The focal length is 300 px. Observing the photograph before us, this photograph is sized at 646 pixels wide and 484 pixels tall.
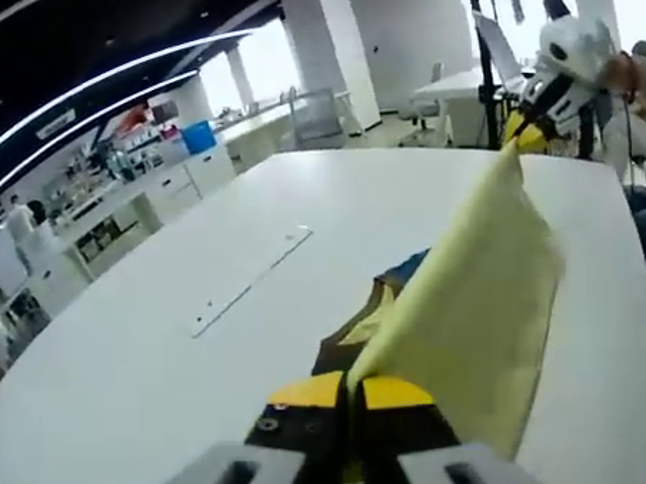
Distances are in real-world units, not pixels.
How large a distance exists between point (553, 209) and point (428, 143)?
10.152 feet

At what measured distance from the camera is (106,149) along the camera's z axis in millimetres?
4631

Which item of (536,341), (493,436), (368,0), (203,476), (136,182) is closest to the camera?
(203,476)

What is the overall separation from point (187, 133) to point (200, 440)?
268.6cm

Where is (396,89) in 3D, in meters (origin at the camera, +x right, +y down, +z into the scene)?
(1.252, -2.717, 4.737)

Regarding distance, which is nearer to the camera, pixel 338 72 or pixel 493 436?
pixel 493 436

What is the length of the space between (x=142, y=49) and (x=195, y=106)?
9.163 feet

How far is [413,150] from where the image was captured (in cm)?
81.8

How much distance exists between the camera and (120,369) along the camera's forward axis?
39.2cm

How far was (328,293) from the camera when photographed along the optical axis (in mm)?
415

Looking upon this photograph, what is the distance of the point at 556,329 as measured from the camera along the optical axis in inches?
9.51

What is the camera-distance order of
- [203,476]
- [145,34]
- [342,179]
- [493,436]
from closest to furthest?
[203,476] → [493,436] → [342,179] → [145,34]

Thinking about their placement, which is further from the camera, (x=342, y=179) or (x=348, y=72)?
(x=348, y=72)

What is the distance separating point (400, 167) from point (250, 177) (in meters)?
0.566

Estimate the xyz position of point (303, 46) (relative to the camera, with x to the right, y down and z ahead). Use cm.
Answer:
(-35.9, -303.2, 396.9)

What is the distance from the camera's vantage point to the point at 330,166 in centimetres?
88.5

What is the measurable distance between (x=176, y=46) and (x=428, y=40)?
4397mm

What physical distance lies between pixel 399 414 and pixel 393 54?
5.541m

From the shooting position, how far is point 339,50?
3.781m

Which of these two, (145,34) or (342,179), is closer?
(342,179)

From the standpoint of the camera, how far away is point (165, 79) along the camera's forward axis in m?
5.791

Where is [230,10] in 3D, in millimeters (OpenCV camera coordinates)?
(-1704, -4018, 3932)

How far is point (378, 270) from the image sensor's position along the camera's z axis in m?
0.424
